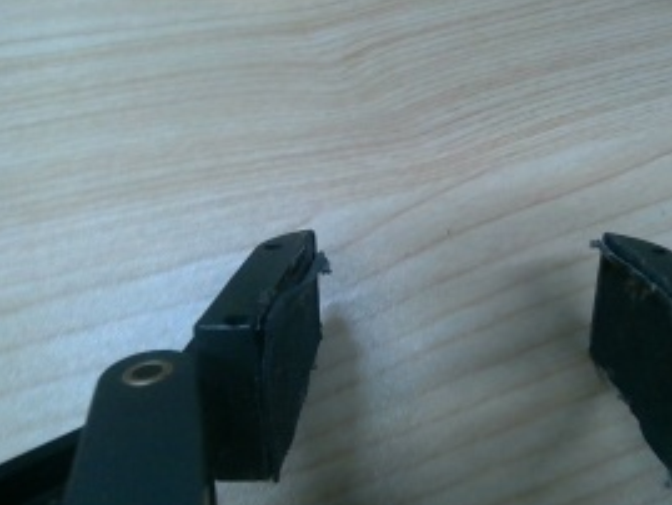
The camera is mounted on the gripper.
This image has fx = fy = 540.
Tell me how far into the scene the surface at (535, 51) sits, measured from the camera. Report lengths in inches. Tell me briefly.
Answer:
Looks like 5.7 inches.
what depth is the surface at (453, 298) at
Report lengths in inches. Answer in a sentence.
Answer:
It's 4.4 inches away.
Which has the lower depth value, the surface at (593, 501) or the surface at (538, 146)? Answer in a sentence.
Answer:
That's the surface at (593, 501).
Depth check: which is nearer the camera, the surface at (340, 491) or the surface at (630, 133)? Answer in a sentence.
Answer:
The nearer one is the surface at (340, 491).
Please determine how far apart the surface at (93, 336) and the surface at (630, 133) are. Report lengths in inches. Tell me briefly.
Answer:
Roughly 5.2 inches.
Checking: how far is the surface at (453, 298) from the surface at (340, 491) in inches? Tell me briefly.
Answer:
Just about 1.7 inches.
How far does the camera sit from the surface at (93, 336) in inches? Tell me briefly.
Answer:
4.6 inches, roughly.
